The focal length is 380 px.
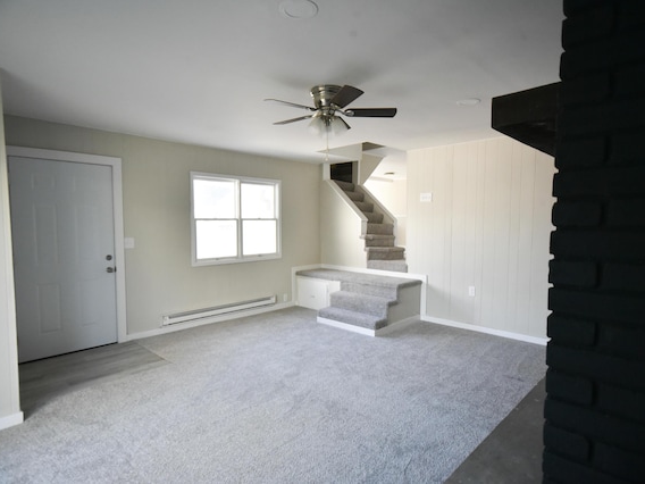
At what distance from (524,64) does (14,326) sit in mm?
3803

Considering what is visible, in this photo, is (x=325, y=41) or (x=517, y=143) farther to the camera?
(x=517, y=143)

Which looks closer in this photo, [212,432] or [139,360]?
[212,432]

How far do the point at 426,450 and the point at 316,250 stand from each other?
440cm

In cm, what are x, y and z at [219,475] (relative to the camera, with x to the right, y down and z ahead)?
(-57, 128, 206)

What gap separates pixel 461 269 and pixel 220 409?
11.3 feet

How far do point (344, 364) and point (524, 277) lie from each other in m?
2.37

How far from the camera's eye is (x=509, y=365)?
3694 mm

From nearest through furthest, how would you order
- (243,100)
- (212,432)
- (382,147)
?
(212,432) < (243,100) < (382,147)

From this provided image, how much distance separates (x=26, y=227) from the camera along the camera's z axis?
3521 millimetres

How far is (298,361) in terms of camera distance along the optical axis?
3.71 metres

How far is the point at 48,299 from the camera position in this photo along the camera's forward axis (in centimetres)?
367

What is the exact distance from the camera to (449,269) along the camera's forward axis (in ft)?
16.5

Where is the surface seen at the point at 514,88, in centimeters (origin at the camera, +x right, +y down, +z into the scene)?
(143, -115, 287)

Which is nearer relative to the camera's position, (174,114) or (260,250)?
(174,114)

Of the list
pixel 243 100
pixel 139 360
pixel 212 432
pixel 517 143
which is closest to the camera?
pixel 212 432

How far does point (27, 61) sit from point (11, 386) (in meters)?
2.16

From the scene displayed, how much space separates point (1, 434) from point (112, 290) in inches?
73.5

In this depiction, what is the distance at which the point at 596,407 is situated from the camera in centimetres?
87

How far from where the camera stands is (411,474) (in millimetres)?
2092

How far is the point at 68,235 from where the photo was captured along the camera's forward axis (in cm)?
378

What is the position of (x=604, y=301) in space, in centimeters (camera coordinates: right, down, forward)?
(62, 13, 85)

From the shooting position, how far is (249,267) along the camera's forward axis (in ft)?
18.0
